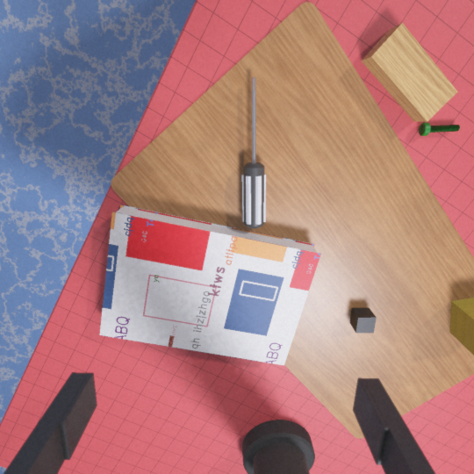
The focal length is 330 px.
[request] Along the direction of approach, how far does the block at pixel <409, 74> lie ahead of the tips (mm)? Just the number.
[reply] 194
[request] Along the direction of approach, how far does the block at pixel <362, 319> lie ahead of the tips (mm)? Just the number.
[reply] 206
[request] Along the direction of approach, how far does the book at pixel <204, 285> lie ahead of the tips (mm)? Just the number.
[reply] 195
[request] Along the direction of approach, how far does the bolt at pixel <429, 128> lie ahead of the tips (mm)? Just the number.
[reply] 207
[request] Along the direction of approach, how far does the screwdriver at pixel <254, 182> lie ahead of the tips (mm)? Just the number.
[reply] 196
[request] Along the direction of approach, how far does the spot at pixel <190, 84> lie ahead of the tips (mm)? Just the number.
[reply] 213
